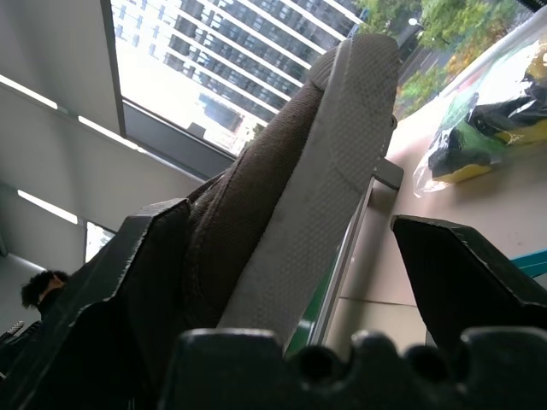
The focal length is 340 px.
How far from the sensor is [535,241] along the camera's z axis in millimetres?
313

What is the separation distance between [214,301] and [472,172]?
1.425 feet

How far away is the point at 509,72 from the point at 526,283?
38.8 centimetres

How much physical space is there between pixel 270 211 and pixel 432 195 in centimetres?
46.6

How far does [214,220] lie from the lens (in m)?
0.096

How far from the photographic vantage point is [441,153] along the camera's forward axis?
1.403 ft

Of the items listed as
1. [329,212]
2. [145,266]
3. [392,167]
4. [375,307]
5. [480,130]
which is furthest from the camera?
[392,167]

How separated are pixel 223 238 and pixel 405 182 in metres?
0.554

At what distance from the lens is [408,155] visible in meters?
0.622

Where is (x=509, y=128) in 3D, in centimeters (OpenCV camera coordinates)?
(25.2, -8.2, 35.3)

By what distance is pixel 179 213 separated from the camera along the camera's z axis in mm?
90

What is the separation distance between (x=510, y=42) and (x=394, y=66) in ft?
1.299

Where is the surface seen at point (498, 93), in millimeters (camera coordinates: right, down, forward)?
(237, -118, 349)

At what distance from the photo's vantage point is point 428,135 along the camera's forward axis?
58.6cm

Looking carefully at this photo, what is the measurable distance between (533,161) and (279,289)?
0.397 metres

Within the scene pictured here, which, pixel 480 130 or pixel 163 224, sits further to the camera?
pixel 480 130

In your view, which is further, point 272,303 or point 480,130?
point 480,130

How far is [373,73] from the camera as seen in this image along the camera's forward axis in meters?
0.095

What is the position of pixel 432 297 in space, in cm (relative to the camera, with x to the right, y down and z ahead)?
(3.9, 2.2, 8.1)

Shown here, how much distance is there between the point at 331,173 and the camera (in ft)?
0.289

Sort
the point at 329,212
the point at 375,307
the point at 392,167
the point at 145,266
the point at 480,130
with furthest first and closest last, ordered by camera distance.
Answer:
the point at 392,167
the point at 375,307
the point at 480,130
the point at 329,212
the point at 145,266

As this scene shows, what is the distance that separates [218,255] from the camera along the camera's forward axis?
3.54 inches

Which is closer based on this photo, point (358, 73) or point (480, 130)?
point (358, 73)
